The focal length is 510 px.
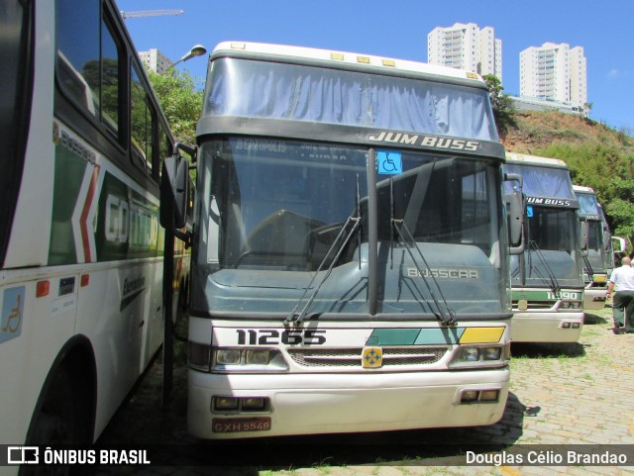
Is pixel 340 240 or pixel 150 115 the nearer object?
pixel 340 240

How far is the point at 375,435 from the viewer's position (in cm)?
470

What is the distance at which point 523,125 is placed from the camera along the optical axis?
6738 cm

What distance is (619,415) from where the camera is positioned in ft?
18.3

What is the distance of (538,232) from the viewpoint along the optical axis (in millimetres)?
8641

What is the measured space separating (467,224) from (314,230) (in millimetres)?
1379

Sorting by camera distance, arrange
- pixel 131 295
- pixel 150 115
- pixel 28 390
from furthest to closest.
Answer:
1. pixel 150 115
2. pixel 131 295
3. pixel 28 390

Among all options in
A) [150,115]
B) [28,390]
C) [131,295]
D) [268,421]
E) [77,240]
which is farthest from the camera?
[150,115]

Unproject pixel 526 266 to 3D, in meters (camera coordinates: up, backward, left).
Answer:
(-0.46, -8.20, -3.39)

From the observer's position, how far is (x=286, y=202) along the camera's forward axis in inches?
153

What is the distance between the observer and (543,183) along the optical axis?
29.3 ft

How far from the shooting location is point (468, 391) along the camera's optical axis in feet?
13.0

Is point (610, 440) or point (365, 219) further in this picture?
point (610, 440)

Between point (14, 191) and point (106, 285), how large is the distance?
1710 millimetres

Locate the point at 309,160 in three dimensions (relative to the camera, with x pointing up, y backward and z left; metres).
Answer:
(0.60, -3.94, 0.06)

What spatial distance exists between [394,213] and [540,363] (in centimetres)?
547

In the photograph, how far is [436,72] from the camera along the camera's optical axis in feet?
14.8

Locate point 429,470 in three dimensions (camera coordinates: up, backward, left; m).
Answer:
(-1.85, -4.03, -0.89)

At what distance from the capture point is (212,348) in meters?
3.57

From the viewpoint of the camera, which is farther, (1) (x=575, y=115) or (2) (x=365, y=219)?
(1) (x=575, y=115)

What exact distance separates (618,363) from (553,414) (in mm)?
3650

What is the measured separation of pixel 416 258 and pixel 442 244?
31 centimetres

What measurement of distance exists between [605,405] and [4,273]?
633cm
